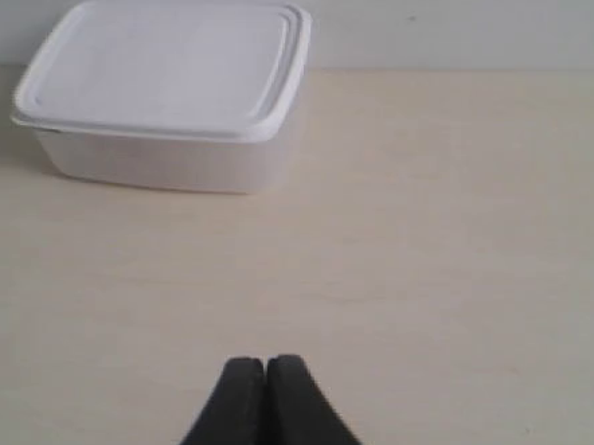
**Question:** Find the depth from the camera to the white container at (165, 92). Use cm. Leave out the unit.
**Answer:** 42.7

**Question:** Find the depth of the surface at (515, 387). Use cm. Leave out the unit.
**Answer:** 34.5

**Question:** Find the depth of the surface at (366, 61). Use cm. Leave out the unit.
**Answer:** 50.5

